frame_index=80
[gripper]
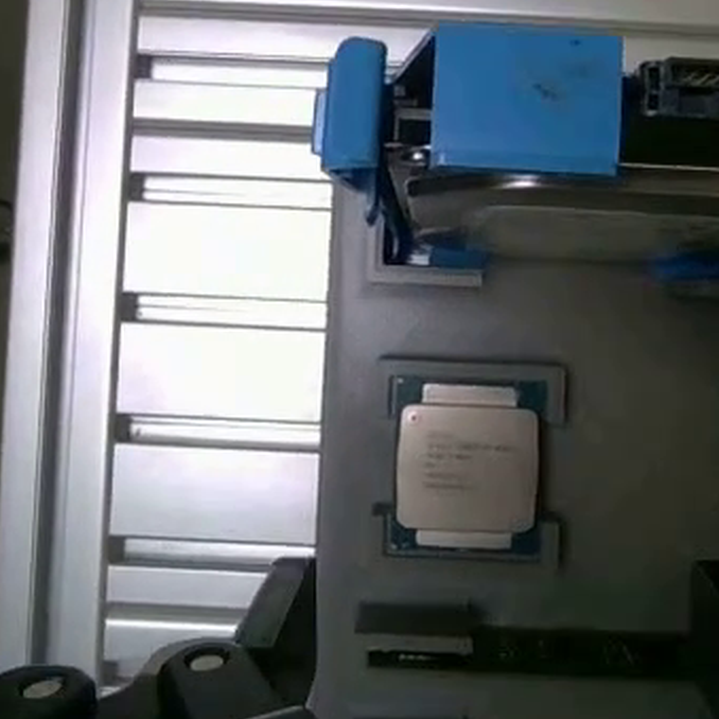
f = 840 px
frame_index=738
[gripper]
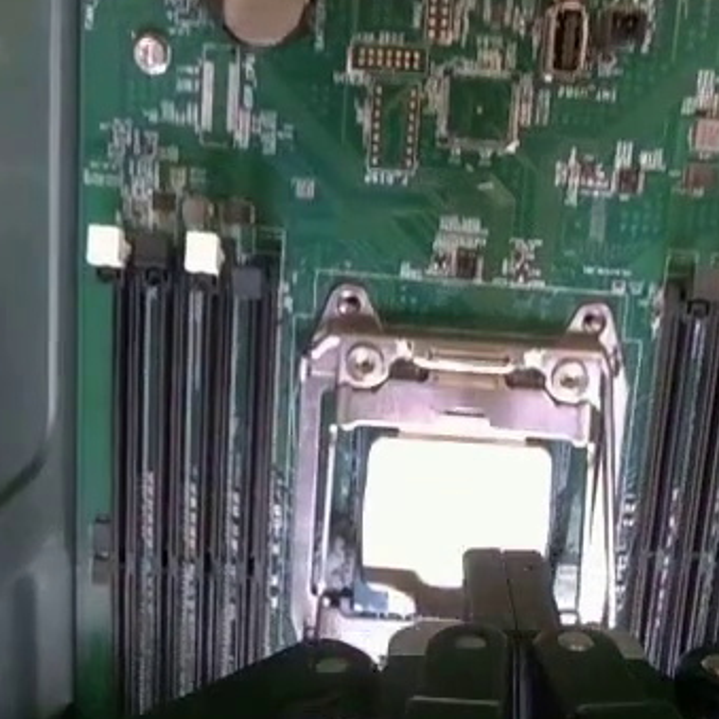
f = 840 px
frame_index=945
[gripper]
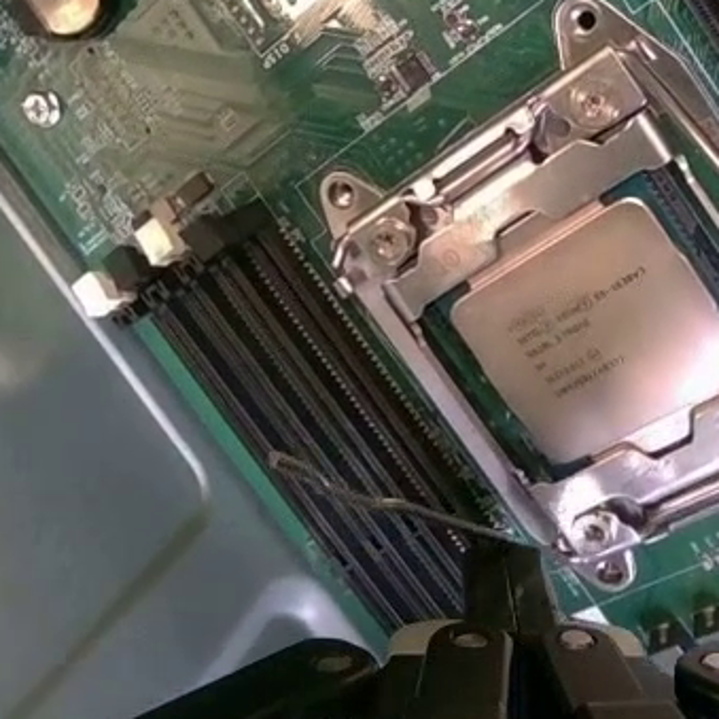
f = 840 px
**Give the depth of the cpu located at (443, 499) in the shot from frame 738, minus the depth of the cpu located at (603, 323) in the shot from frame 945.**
43mm

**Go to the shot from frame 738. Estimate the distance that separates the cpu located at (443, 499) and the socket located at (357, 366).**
37mm

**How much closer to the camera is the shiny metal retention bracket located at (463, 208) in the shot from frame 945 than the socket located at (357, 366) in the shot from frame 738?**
36mm

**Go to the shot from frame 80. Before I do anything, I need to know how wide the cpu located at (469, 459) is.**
42mm

